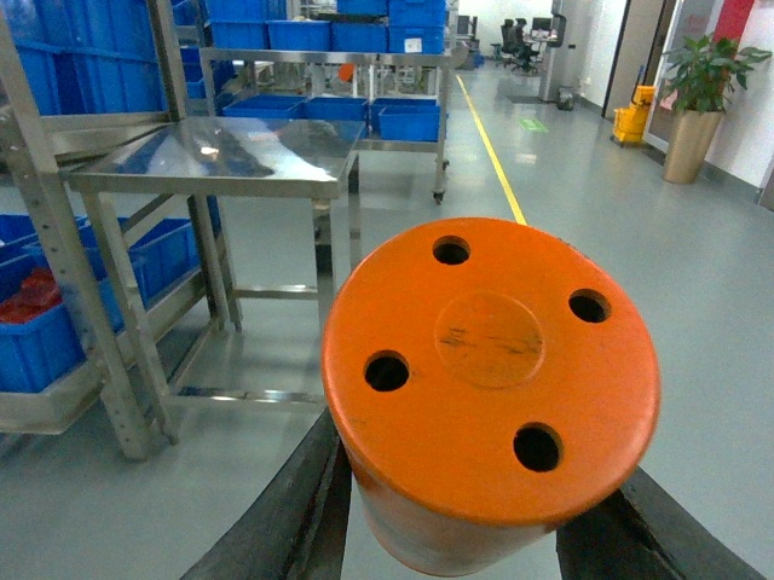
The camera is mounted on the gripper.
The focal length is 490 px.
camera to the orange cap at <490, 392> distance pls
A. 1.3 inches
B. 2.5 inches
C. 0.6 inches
B
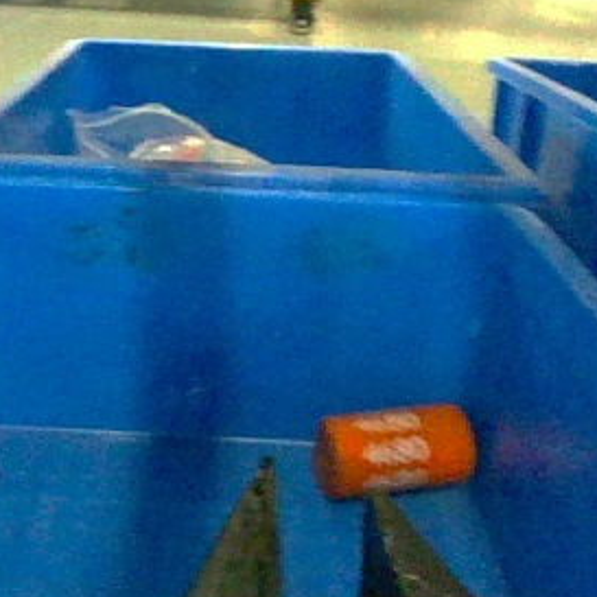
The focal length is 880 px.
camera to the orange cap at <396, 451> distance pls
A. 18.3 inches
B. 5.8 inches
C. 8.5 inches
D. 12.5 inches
A
